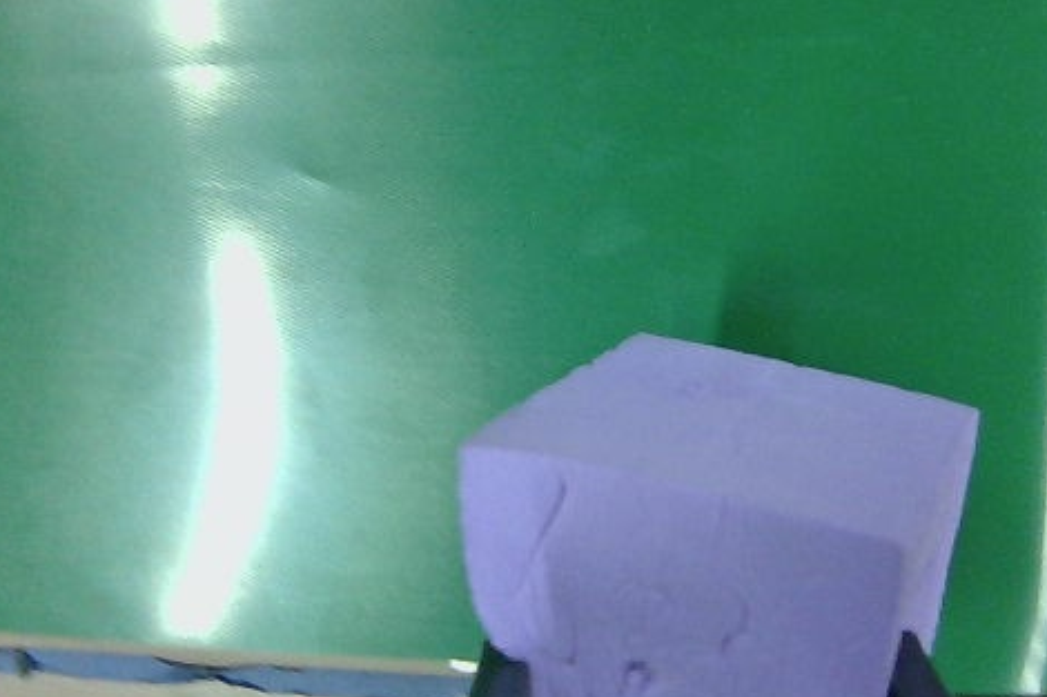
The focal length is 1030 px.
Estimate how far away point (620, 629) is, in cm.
13.6
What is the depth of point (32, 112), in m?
0.224
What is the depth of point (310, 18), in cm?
20.9
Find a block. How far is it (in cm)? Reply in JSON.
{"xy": [711, 531], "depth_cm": 13.0}
